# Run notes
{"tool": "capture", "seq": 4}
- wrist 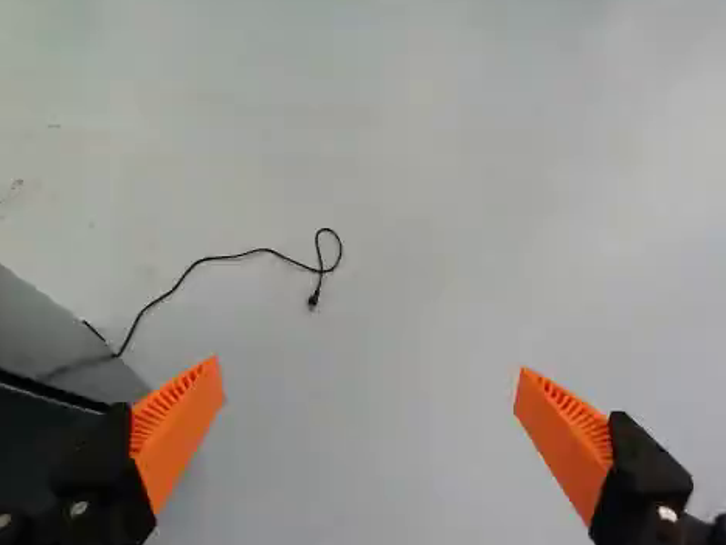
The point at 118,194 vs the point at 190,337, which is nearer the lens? The point at 190,337 is closest.
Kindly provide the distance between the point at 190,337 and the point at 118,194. Roughly 54.0 centimeters.
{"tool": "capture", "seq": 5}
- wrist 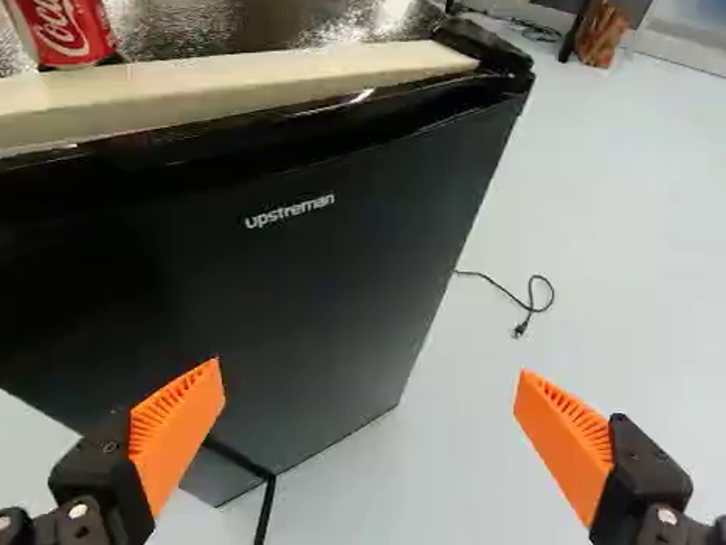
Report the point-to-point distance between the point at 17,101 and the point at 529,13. Estimated: 359.6 centimeters.
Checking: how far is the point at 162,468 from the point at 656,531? Somewhere around 15.3 centimeters.
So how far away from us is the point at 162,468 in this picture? 12.6 centimeters, roughly.
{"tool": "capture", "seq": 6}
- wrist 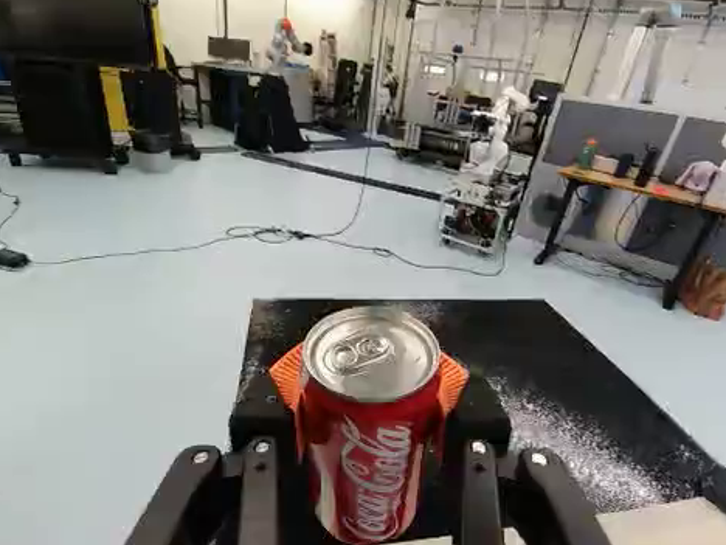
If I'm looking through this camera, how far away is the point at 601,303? Somewhere near 245.8 centimeters.
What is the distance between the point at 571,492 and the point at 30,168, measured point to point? ~479.2 centimeters
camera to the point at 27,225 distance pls Depth: 245.3 centimeters.
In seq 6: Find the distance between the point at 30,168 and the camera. Roughly 356.1 centimeters from the viewpoint.
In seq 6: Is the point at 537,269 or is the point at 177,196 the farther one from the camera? The farther one is the point at 177,196.
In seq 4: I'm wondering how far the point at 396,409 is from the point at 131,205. It's about 101.6 centimeters.
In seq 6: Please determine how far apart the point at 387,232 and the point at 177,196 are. About 184.9 centimeters apart.
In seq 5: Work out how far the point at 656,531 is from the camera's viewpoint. That's 9.3 centimeters.
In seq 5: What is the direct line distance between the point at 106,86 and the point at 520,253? It comes to 133.3 centimeters.
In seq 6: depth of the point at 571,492 It's roughly 10.6 centimeters from the lens.
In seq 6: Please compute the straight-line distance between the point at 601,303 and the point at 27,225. Looks like 381.7 centimeters.
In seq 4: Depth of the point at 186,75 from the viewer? The point at 186,75 sits about 148.5 centimeters away.
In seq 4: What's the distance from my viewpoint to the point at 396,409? Its depth is about 100.8 centimeters.
